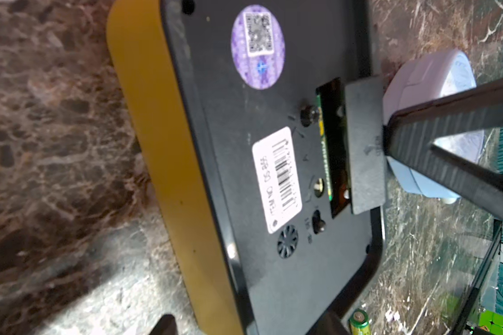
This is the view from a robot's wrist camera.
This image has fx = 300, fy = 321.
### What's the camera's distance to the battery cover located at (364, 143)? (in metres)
0.118 m

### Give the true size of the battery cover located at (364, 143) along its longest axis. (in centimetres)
5.2 cm

